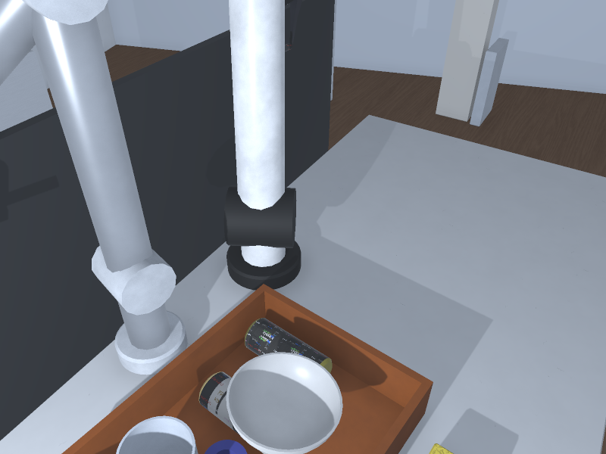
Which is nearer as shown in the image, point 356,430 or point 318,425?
point 318,425

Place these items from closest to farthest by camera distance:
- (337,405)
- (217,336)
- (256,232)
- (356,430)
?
(337,405), (356,430), (217,336), (256,232)

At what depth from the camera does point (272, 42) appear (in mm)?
740

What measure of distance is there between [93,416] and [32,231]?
29.2 centimetres

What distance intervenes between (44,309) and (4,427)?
0.21 m

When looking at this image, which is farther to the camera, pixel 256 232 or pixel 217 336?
pixel 256 232

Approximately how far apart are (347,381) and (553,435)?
0.29 metres

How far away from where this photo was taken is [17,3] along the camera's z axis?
47.5 centimetres

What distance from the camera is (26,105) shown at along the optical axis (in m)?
2.48

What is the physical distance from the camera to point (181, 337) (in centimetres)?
80.5

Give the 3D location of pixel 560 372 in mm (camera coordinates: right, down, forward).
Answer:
(393, 223, 799)

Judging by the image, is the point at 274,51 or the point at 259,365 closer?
the point at 259,365

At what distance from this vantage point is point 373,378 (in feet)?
2.49

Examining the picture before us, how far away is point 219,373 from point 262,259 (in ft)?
0.80

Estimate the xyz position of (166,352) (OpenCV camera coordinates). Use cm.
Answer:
(-20.4, 18.8, 78.0)

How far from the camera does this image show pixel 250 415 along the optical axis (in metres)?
0.67

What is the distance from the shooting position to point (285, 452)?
0.59 meters

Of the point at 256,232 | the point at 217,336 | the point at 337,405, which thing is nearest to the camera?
the point at 337,405

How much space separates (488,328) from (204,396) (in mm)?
472

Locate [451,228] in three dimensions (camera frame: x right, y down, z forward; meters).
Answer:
(0.305, 0.002, 1.077)

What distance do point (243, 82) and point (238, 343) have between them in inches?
15.87

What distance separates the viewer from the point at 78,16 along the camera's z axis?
480 millimetres

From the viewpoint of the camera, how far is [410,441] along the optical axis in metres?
0.71
